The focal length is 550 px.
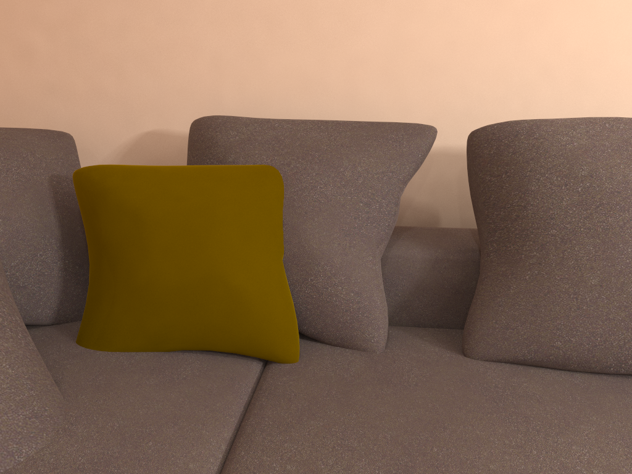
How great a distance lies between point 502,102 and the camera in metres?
1.79

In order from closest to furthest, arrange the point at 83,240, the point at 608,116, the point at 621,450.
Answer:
the point at 621,450 < the point at 83,240 < the point at 608,116

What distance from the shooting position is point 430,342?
4.64ft

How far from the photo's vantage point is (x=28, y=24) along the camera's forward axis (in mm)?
1897

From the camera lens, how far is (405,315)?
1.54m

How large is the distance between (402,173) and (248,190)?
1.36ft

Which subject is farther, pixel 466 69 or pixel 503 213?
pixel 466 69

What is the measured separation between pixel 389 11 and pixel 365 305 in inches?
38.6

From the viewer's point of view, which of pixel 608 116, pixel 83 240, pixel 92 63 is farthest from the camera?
pixel 92 63

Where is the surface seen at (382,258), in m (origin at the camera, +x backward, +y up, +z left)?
(-1.51, -0.06, -0.18)

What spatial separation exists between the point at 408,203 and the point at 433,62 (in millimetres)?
476

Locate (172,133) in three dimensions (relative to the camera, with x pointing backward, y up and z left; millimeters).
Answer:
(-1948, 368, 511)

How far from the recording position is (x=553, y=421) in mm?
1042

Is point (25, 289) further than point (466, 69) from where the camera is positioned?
No

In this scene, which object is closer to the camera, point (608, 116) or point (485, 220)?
point (485, 220)

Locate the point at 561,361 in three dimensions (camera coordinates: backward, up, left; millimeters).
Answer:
(-1241, -283, -558)

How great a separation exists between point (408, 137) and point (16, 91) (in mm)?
1436

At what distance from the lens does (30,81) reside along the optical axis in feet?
6.41

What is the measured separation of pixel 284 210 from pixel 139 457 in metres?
0.68

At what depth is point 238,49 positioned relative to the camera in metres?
1.84

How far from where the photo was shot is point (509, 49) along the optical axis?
1742 mm

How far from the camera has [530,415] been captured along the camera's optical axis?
3.48 ft

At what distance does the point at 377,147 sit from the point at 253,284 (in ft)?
1.67
